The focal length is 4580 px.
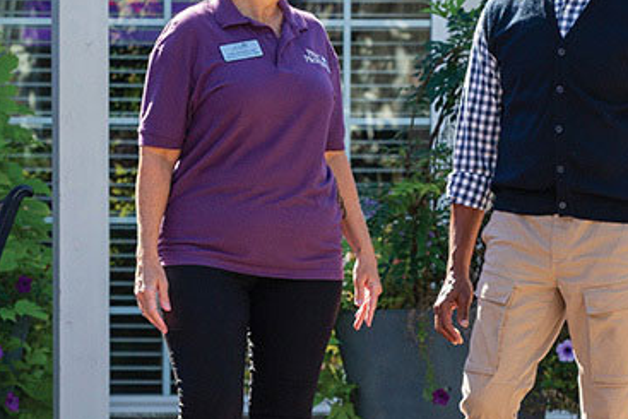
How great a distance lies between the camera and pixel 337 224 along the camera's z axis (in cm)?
941

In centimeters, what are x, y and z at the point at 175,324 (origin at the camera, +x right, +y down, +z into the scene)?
(-28, 23, 915)

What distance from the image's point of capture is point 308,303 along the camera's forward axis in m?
9.21

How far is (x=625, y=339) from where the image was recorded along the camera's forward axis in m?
9.46

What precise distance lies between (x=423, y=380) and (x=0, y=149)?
5.84ft

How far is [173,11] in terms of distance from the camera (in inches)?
604

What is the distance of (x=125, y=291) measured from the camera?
15494 mm

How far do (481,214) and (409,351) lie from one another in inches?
129

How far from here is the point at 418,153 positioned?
15114 mm

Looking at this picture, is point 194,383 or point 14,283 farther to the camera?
point 14,283

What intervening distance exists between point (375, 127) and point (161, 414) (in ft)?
3.97

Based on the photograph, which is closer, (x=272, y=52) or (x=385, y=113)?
(x=272, y=52)

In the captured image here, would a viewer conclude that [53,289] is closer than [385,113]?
Yes

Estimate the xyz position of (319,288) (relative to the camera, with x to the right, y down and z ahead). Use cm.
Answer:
(1, 16, 923)

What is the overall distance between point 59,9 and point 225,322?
10.7ft

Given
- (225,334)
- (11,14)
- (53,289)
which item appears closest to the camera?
(225,334)

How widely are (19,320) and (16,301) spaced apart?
9 centimetres

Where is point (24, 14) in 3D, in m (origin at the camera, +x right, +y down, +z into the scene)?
(-0.96, -0.65, 15.27)

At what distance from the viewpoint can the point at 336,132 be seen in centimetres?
956

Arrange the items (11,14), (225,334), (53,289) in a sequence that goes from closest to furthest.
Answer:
(225,334)
(53,289)
(11,14)

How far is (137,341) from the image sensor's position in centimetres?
1540

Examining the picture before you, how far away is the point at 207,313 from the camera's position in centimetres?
906

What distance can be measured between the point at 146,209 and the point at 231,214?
17cm
